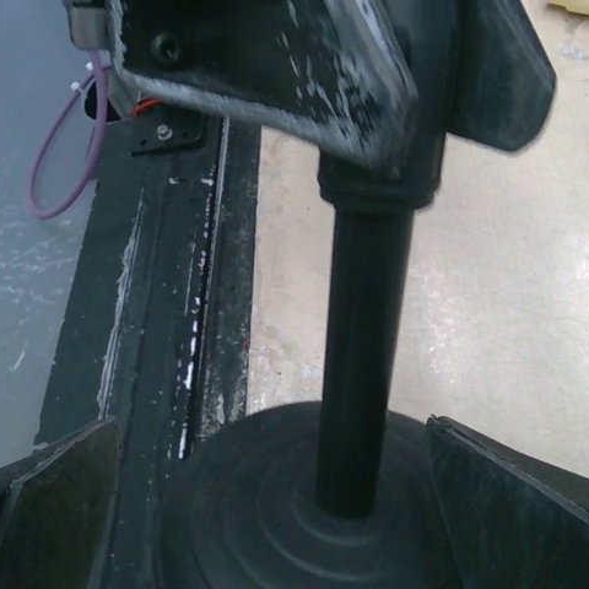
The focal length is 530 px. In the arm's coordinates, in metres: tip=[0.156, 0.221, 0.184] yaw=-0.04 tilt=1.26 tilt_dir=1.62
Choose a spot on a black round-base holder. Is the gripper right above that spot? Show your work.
Black round-base holder: at (247, 534)
Where the gripper would land: (286, 445)
Offset right in the picture ≈ -0.009 m
Offset up in the picture ≈ -0.025 m
Picture right, in the arm's axes = (cos(yaw), sin(yaw)) = (cos(-0.04), sin(-0.04)) = (0.999, -0.040)
Picture up, in the arm's axes = (-sin(yaw), cos(yaw)) = (0.040, 0.999)
Move = offset right × picture right + offset up × picture up = -0.009 × (0.999, -0.040) + (-0.025) × (0.040, 0.999) = (-0.010, -0.025) m
New position = tip + move = (0.156, 0.221) + (-0.010, -0.025) = (0.146, 0.196) m
Distance to move = √((-0.010)² + (-0.025)²) = 0.027 m
Lined up (within 0.02 m)? 0.027 ≥ 0.02, so no
